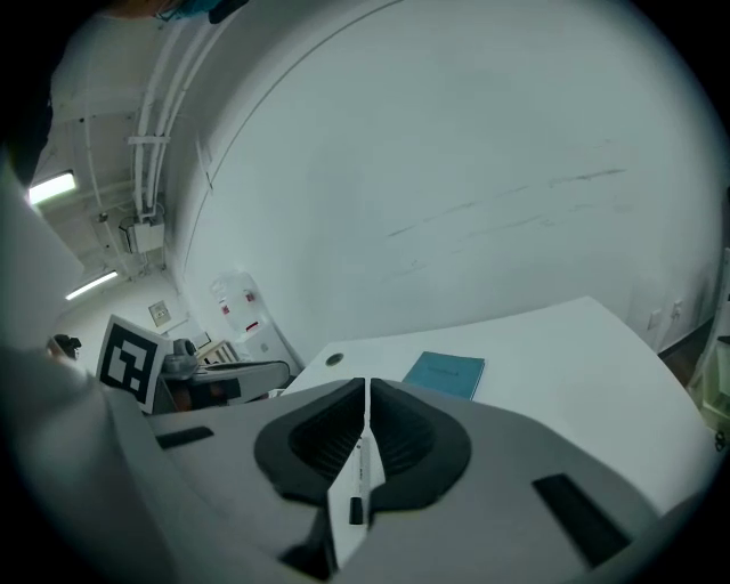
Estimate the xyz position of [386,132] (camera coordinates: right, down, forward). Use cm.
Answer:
(7.1, -58.2, 49.0)

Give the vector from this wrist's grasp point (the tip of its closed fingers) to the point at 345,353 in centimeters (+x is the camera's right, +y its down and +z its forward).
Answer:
(-6.7, 15.5, 47.4)

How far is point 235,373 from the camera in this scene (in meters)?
0.132

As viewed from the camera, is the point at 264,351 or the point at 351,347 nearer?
the point at 351,347

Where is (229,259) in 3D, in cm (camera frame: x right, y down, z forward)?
(-118.8, -29.5, 125.9)

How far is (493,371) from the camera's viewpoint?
27.5 cm

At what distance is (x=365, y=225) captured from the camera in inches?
26.33

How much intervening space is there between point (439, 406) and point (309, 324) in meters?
1.086

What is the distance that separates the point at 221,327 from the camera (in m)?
2.070

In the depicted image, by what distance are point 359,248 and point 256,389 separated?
25.61 inches

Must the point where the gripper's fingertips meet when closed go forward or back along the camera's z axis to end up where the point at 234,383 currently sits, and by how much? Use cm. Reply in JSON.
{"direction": "forward", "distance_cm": 2.0}

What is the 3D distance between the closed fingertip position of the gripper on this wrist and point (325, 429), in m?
0.045

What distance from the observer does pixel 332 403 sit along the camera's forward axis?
2.91 inches

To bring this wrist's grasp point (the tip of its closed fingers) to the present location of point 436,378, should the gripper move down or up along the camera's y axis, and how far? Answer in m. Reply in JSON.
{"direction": "down", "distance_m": 0.125}

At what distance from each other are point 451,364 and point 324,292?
71.3cm

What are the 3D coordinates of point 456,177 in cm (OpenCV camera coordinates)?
(29.8, -38.3, 46.8)

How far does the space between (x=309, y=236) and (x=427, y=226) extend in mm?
549

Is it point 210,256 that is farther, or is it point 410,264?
point 210,256

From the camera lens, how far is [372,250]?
69.8 cm

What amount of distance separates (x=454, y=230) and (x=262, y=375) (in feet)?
2.095

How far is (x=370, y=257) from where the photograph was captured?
0.714 m

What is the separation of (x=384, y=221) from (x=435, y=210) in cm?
19.0

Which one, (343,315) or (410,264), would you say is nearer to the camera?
(410,264)

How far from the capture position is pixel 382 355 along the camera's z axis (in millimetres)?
488

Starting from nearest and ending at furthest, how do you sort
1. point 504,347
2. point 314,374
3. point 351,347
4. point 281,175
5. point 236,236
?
point 504,347
point 314,374
point 351,347
point 281,175
point 236,236

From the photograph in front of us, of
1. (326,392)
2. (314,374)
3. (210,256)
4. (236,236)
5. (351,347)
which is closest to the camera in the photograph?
(326,392)

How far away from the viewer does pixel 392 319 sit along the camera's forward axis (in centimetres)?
78.0
